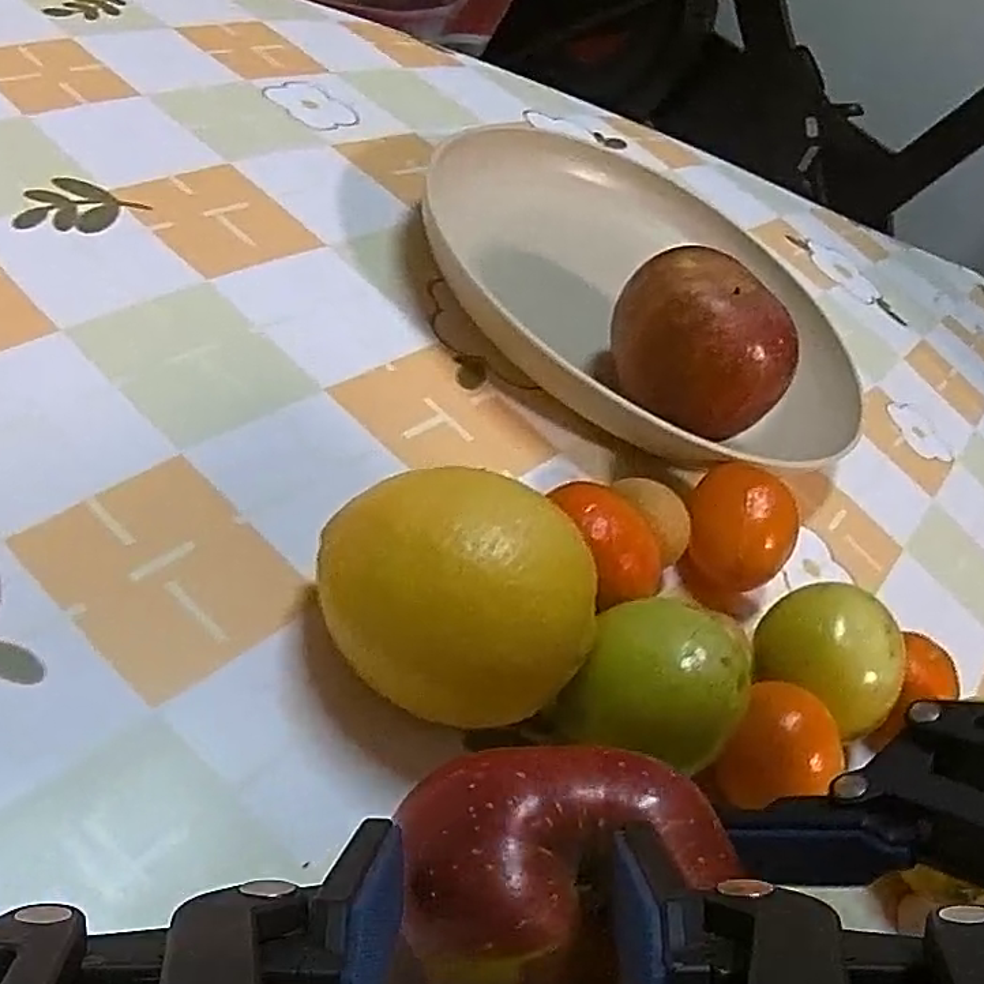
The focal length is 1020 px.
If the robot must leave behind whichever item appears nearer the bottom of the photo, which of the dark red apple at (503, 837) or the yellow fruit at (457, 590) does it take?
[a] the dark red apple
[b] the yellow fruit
b
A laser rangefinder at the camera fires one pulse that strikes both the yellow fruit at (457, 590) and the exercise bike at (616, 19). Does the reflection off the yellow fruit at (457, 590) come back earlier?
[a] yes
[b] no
a
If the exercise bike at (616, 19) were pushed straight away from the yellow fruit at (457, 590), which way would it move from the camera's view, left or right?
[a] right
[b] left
a
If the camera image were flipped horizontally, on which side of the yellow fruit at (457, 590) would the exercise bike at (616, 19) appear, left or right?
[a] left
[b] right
a
